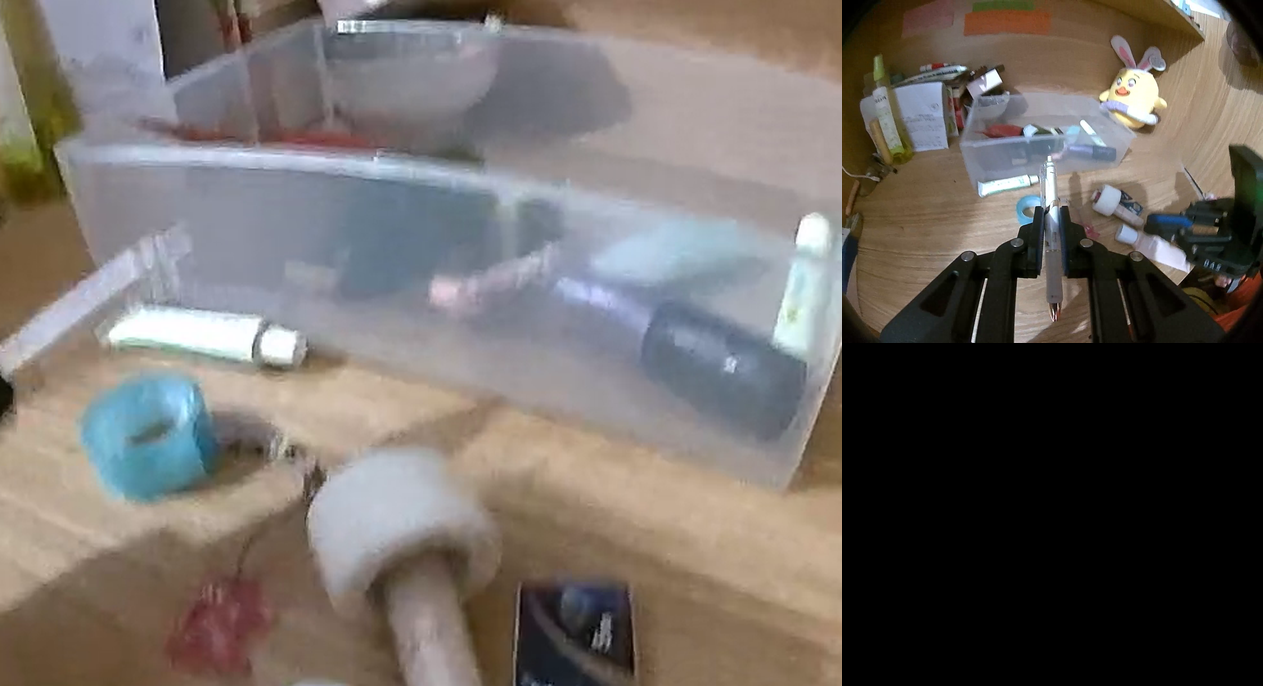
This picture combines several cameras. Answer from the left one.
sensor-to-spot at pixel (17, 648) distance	0.176 m
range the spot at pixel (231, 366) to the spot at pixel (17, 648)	0.122 m
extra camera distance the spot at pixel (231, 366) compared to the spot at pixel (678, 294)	0.082 m
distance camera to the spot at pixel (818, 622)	0.165 m
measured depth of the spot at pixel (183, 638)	0.176 m
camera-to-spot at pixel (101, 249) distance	0.284 m
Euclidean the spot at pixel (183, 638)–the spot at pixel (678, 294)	0.146 m
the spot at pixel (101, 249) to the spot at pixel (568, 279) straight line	0.179 m
